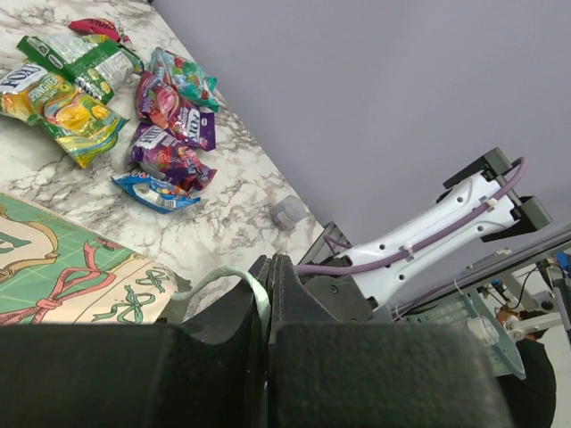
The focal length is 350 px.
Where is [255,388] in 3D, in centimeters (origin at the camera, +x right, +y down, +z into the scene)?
(-0.6, 3.1, 6.4)

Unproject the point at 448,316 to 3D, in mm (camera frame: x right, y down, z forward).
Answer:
(407, 250, 886)

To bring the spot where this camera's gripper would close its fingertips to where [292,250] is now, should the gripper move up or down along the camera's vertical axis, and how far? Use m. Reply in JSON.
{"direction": "down", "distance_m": 0.048}

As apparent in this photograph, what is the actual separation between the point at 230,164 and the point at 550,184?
2.163ft

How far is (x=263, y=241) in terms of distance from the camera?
684 mm

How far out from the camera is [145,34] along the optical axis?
768mm

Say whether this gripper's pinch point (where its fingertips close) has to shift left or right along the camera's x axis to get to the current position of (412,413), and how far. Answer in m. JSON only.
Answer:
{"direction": "right", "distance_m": 0.017}

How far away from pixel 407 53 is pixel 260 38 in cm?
34.5

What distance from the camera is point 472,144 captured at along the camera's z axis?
736 mm

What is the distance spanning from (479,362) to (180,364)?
28 mm

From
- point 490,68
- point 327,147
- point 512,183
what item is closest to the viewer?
point 512,183

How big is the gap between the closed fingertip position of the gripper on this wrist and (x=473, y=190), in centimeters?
27.2

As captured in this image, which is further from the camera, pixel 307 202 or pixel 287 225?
pixel 307 202

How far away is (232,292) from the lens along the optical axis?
0.101 meters

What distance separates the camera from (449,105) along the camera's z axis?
28.67 inches

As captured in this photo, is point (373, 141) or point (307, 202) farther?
point (307, 202)

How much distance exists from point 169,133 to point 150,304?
0.516 metres

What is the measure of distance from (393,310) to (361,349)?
957 millimetres

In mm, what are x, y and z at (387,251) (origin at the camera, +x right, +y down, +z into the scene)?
(94, 30, 331)

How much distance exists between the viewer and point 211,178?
0.612 m

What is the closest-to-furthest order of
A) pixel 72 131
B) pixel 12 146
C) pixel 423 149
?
pixel 12 146 < pixel 72 131 < pixel 423 149

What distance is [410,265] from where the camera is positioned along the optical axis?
32.9 centimetres

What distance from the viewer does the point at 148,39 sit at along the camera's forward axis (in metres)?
0.766

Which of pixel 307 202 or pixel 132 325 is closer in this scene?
pixel 132 325

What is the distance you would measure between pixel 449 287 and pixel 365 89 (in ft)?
1.666

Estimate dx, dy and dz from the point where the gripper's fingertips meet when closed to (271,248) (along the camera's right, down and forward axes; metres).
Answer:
(-0.027, 0.040, 0.542)

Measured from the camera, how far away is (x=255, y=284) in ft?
0.337
